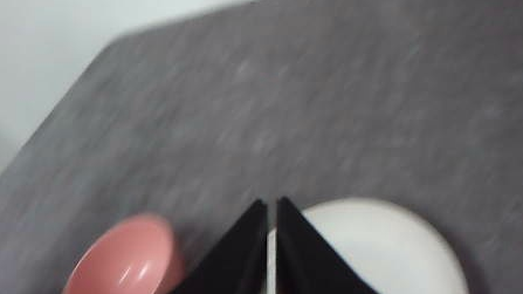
gripper advance to level with the plate at [400, 268] - 23 cm.
TCP correction for the plate at [400, 268] - Right by 10 cm; down by 21 cm.
